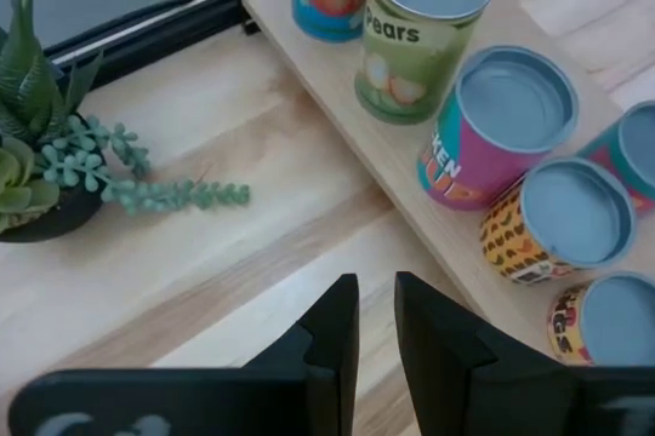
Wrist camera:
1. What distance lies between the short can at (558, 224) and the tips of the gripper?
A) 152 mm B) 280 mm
A
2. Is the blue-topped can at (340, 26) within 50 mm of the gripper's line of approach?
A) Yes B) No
B
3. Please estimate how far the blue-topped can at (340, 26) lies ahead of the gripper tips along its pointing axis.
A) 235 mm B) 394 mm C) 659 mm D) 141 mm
A
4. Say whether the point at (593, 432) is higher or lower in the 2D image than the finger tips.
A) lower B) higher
A
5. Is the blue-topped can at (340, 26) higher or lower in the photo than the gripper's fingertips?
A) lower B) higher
B
